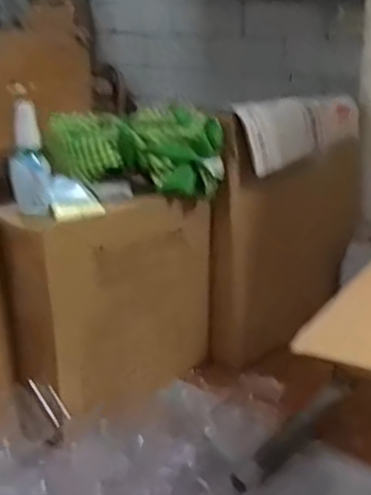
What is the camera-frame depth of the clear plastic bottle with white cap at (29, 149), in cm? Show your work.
Opposite edges: (29, 99), (29, 215)
Actual size parallel to the image plane ≈ 12.6 cm
Size in the image = 215 - 99 = 116 px
Focal length ≈ 610 px
Distance from the camera = focal length × actual size / size in the image = 610 × 12.6 / 116 = 66.3 cm
